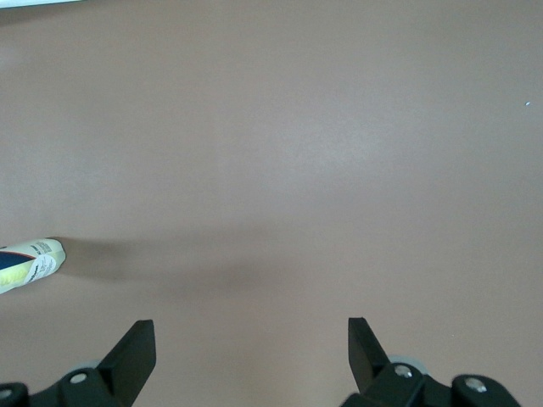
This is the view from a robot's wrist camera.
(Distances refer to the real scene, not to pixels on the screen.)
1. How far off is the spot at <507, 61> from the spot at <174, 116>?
Just about 62.1 cm.
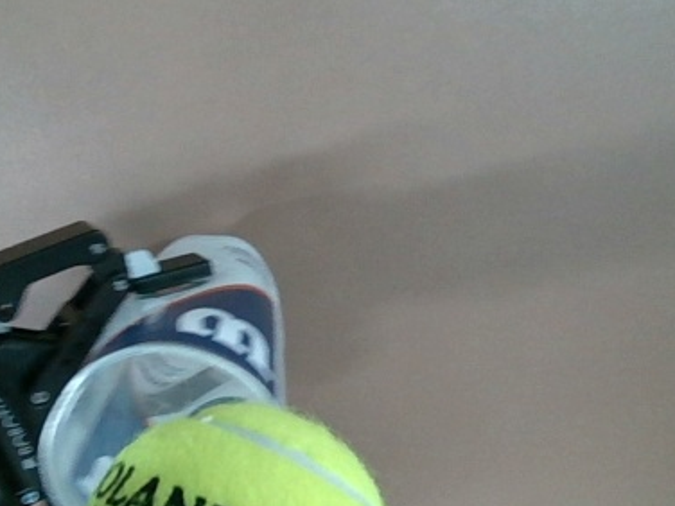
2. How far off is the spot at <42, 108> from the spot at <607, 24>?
Just about 34.1 cm.
